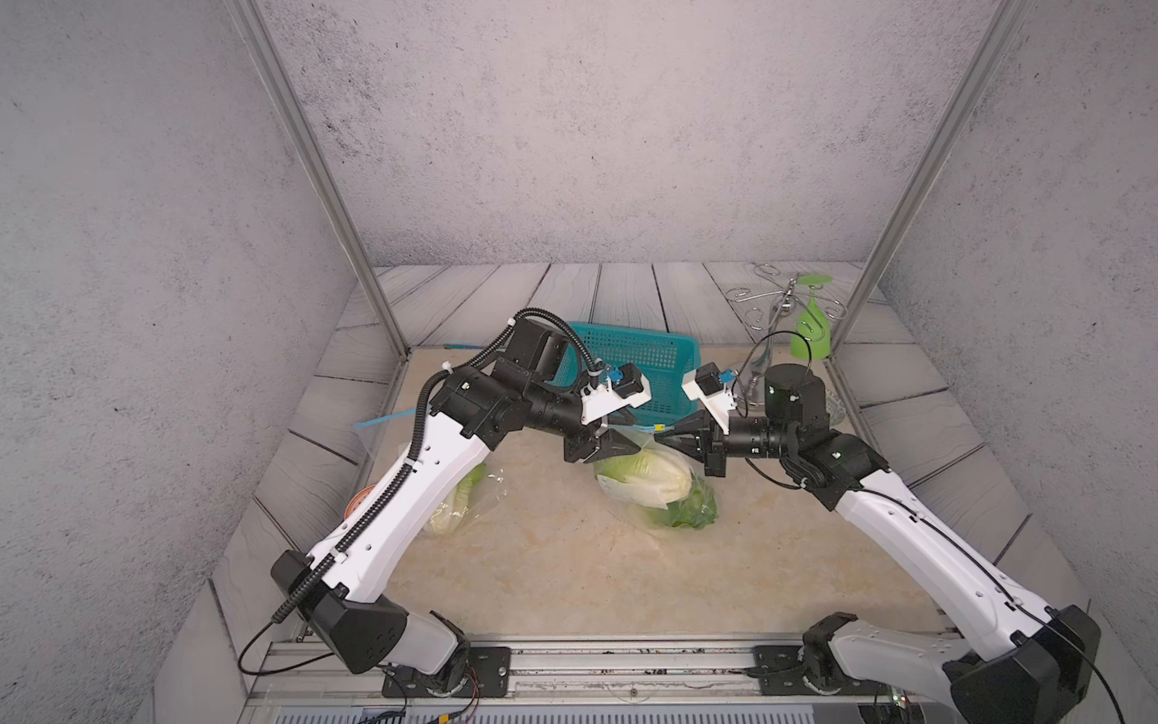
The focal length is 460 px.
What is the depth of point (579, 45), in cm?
76.4
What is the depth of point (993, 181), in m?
0.770
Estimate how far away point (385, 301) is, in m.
1.140
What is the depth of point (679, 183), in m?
0.940
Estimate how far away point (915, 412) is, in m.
0.964
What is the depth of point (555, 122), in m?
0.853
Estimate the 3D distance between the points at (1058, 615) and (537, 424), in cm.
52.6
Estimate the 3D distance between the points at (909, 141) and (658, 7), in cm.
54.3
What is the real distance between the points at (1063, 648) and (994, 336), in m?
0.566
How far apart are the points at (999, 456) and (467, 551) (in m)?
0.957
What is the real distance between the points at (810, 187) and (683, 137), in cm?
29.2
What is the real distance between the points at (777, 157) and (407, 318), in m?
0.948
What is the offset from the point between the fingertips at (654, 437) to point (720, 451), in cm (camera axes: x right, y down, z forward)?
7.4, 0.9, -7.9
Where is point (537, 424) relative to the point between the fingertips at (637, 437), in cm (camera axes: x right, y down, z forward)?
-13.0, -2.6, -8.2
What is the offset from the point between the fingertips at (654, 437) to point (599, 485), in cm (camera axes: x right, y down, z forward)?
-7.8, 10.5, 15.0
